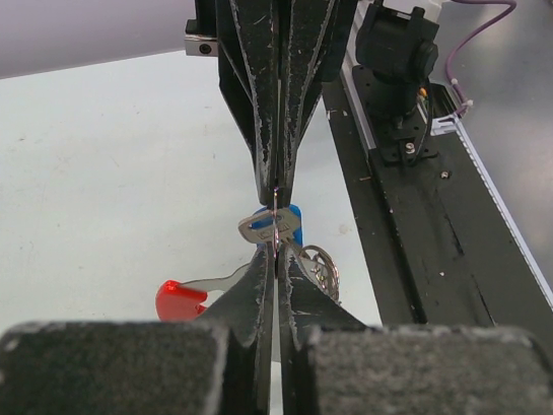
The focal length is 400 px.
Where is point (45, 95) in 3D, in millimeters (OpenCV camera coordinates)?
(-390, -188, 666)

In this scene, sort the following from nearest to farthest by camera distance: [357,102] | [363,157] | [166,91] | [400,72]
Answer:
[400,72]
[363,157]
[357,102]
[166,91]

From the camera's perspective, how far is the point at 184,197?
1.671 feet

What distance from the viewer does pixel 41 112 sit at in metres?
0.644

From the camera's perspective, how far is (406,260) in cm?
42.3

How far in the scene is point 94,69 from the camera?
0.697m

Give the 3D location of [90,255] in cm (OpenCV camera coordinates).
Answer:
(-22.2, 5.7, 47.4)

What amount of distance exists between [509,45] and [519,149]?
226 mm

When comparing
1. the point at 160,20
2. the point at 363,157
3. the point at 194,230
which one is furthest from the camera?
the point at 160,20

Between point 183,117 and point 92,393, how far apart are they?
0.602 meters

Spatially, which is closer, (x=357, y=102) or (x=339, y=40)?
(x=339, y=40)

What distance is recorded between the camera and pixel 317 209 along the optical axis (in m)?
0.475

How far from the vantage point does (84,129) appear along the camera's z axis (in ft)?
1.993

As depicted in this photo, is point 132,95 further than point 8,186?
Yes

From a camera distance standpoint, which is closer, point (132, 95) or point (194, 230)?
point (194, 230)

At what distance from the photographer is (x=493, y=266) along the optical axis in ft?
1.323

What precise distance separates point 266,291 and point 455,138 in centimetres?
48.3

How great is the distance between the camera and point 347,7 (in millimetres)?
172

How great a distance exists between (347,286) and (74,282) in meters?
0.308

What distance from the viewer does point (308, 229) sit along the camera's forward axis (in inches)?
18.09

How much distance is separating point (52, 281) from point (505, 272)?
497 mm

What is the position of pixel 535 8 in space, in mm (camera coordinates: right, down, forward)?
(438, -336, 658)

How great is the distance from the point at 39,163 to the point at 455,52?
0.648 m
